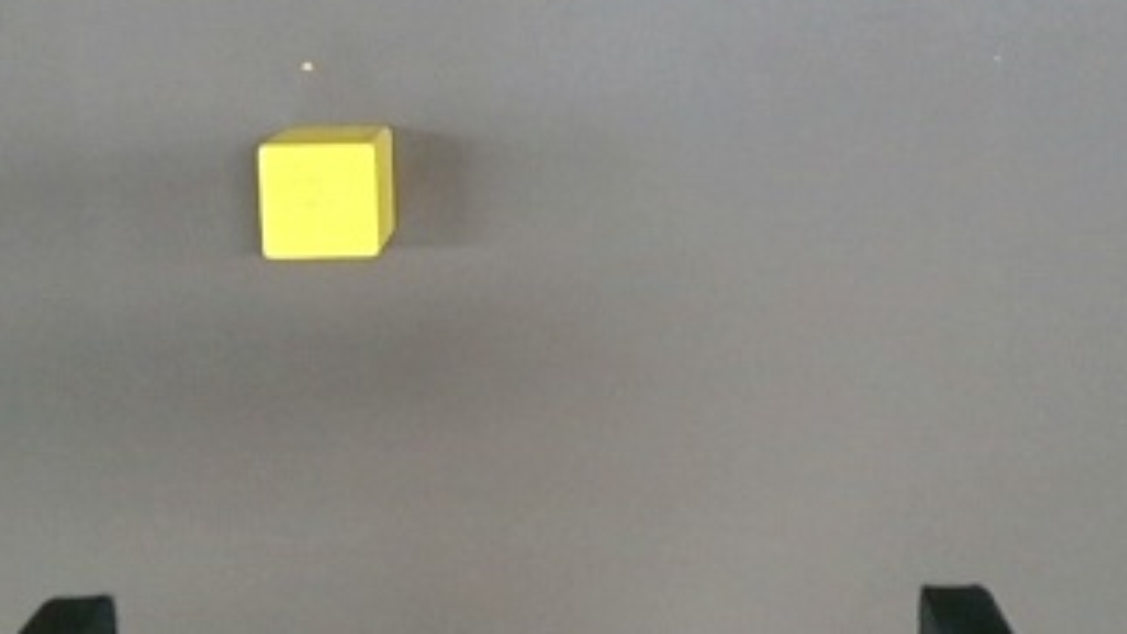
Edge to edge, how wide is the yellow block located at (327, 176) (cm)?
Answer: 5.5 cm
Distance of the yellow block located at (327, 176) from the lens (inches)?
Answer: 22.0 in
